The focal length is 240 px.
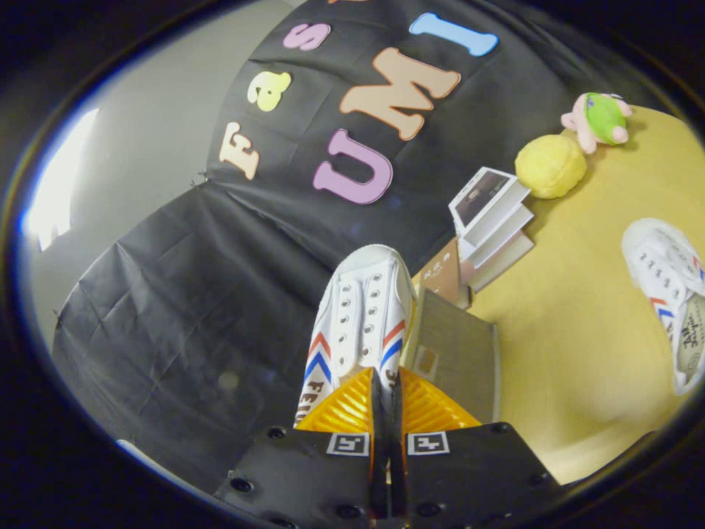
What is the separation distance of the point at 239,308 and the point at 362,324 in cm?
90.0

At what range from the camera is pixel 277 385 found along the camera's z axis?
0.76 meters

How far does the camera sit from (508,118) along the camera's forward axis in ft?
1.78

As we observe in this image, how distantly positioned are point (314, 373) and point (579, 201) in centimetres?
51.4

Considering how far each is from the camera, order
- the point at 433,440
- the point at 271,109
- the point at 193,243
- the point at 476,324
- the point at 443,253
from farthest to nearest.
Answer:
1. the point at 193,243
2. the point at 271,109
3. the point at 443,253
4. the point at 476,324
5. the point at 433,440

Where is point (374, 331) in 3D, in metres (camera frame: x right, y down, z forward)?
(0.014, 0.050, 0.152)

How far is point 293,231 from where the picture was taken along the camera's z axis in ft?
4.08

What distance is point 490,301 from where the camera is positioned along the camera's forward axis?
0.40 m

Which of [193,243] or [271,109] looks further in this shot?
[193,243]

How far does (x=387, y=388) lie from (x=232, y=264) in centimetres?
108.1

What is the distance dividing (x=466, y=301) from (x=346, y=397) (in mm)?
424

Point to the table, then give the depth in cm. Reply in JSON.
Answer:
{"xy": [573, 353], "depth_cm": 16.7}

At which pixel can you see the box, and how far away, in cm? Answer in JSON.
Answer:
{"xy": [456, 353], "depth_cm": 25.0}

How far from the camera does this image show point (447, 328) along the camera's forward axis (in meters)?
0.28

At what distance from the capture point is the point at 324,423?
8.2 centimetres

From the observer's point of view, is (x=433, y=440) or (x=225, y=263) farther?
(x=225, y=263)

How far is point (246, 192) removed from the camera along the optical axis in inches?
48.56

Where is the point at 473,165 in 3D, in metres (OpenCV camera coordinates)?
(0.424, -0.425, 0.734)

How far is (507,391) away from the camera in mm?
221
